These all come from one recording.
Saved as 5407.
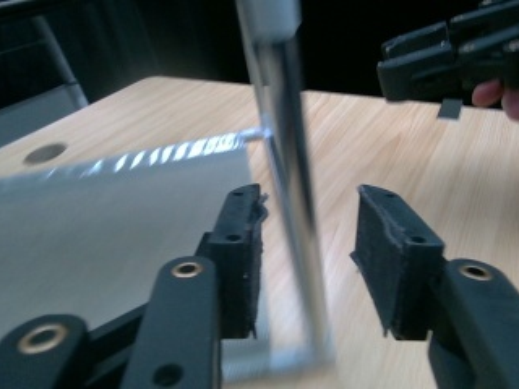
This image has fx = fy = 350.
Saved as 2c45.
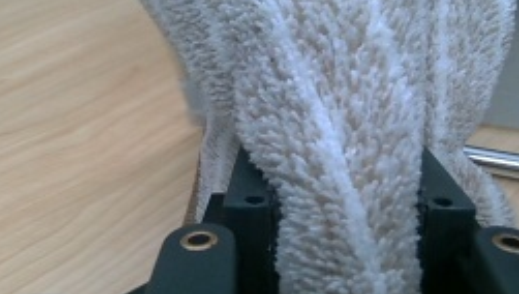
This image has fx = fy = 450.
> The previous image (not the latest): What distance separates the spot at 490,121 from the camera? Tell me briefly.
Approximately 34.6 centimetres.
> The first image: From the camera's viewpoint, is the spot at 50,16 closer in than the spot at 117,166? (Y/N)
N.
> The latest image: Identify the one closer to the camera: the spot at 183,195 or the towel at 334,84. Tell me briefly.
The towel at 334,84.
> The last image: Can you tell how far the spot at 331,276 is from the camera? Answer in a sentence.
I'd say 7.4 centimetres.
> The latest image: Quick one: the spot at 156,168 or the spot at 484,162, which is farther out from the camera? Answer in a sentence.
That's the spot at 156,168.
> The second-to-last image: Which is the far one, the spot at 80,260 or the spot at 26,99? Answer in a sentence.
The spot at 26,99 is the farther one.
